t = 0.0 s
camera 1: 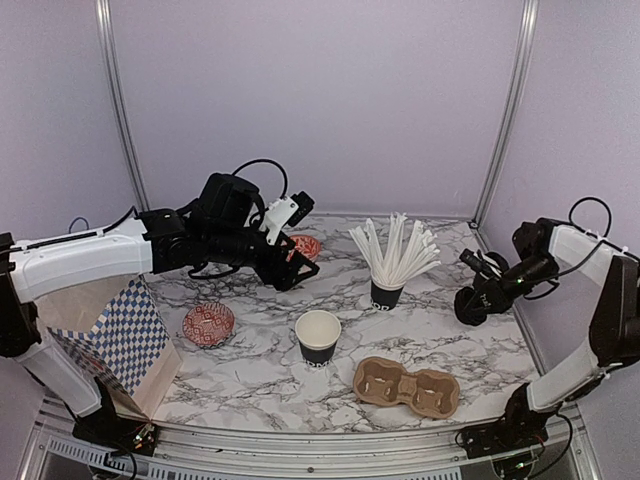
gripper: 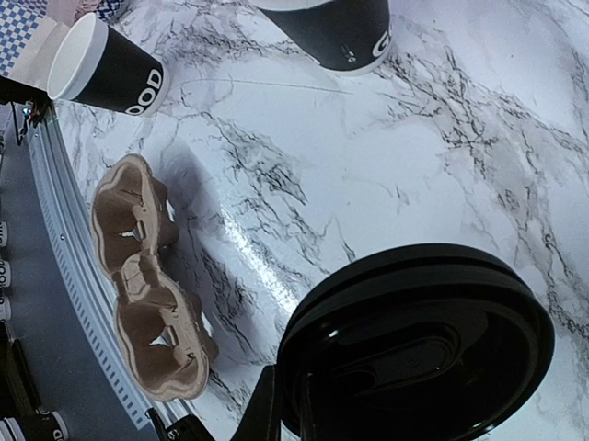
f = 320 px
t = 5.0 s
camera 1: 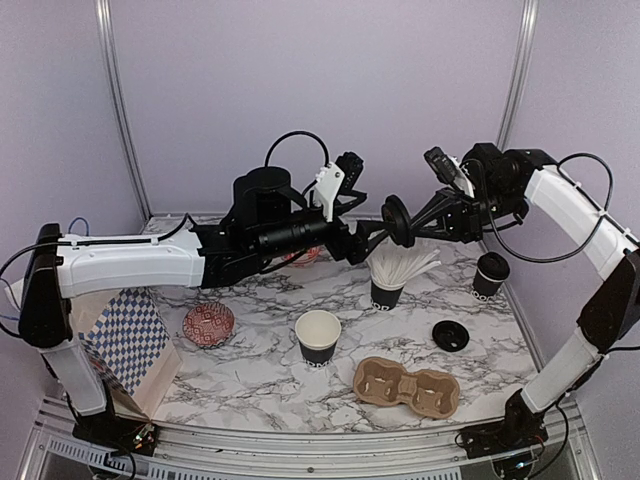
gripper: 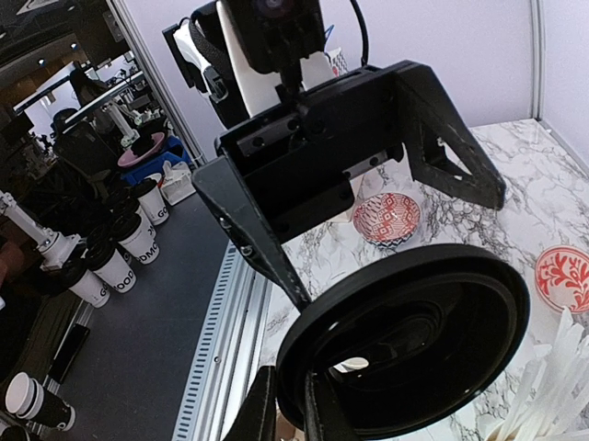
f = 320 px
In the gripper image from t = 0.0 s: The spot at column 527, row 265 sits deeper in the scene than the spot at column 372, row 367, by 62 mm.
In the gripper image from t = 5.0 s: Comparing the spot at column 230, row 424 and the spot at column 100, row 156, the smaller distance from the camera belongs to the spot at column 230, row 424.
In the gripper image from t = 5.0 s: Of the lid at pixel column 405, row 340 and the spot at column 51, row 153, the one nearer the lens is the lid at pixel column 405, row 340.
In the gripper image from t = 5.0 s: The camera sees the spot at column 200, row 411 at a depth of 423 mm.
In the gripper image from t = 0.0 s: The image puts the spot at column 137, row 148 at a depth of 314 mm.
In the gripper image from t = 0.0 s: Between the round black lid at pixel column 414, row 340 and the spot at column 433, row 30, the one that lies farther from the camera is the spot at column 433, row 30.
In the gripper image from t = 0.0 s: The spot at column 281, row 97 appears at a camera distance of 240 mm.
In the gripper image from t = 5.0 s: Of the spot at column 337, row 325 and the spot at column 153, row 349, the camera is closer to the spot at column 337, row 325.
